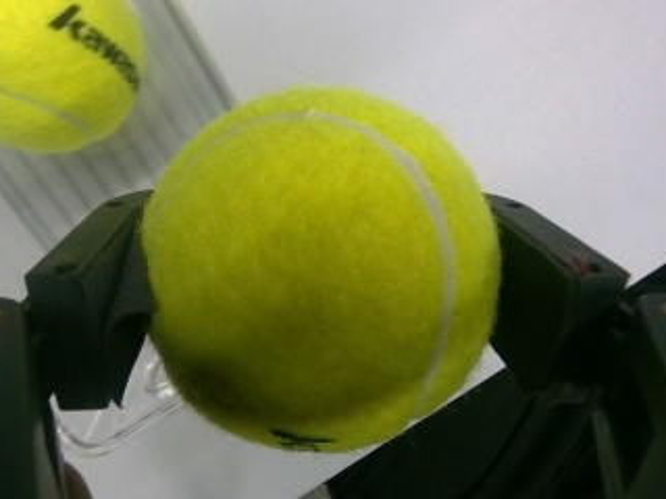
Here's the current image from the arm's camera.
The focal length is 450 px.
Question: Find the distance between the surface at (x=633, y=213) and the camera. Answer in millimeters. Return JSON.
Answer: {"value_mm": 264}

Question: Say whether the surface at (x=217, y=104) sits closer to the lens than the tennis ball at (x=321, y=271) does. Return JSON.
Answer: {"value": false}

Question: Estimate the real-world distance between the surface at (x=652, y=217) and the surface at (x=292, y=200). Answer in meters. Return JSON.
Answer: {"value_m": 0.278}

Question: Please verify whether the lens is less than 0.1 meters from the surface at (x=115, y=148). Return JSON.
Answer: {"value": false}

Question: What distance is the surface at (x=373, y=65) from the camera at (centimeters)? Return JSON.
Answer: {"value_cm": 20.7}

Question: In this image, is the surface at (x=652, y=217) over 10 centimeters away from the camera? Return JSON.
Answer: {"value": true}

